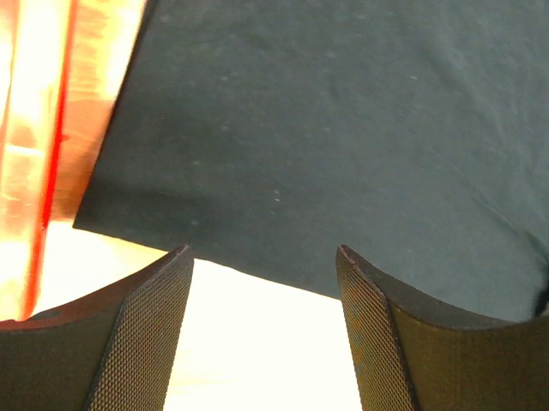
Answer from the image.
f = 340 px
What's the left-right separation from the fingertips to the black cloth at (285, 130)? 0.012 metres to the right.
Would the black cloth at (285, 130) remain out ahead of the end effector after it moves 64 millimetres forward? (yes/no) Yes.
